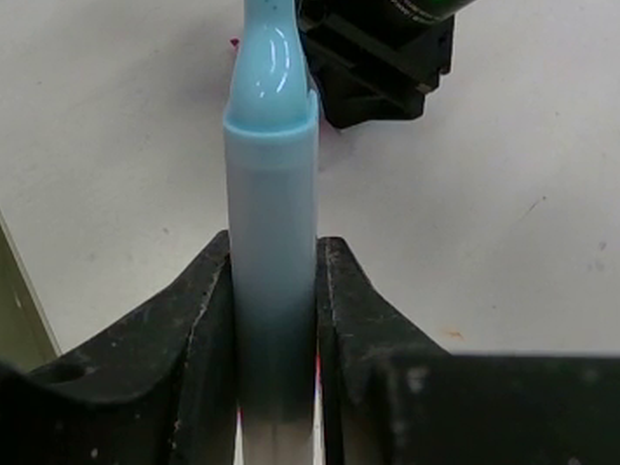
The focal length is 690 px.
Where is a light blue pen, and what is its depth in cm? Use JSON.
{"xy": [272, 114], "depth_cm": 9.9}
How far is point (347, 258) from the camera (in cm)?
12.6
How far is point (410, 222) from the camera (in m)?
0.41
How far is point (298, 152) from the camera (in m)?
0.10
